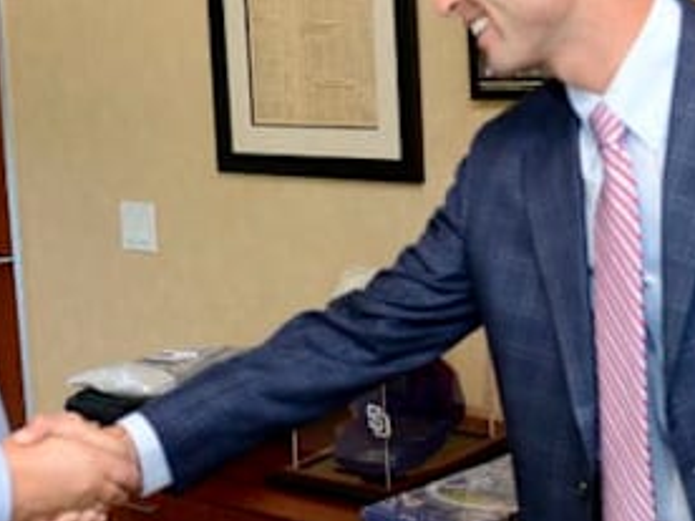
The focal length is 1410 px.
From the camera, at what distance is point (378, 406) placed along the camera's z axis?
255cm

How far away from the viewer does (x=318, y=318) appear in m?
1.97

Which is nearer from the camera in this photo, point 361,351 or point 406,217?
point 361,351

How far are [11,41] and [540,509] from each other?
7.77 feet

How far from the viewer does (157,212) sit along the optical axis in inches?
131

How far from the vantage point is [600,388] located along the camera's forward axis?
1573 mm

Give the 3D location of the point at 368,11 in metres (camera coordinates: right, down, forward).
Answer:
(0.04, -0.50, 2.82)

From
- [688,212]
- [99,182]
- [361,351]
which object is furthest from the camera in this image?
[99,182]

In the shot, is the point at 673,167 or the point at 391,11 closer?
the point at 673,167

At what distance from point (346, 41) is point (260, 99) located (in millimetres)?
273

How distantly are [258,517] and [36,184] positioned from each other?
139 centimetres

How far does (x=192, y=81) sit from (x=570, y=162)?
5.66ft

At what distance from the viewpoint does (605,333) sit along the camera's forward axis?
61.4 inches

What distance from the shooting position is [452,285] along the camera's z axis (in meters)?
1.85

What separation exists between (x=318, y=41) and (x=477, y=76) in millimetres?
421

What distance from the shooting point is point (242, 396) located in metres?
1.92

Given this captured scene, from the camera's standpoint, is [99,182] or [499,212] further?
[99,182]

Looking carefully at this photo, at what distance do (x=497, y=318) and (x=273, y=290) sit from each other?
4.91ft

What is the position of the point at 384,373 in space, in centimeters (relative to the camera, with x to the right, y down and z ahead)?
(5, 15, 193)

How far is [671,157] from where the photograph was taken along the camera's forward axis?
1.47 metres

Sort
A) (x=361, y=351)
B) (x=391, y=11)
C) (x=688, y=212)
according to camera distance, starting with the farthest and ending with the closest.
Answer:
(x=391, y=11) > (x=361, y=351) > (x=688, y=212)

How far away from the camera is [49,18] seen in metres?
3.48

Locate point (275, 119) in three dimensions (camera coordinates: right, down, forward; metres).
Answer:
(-0.15, -0.30, 3.03)
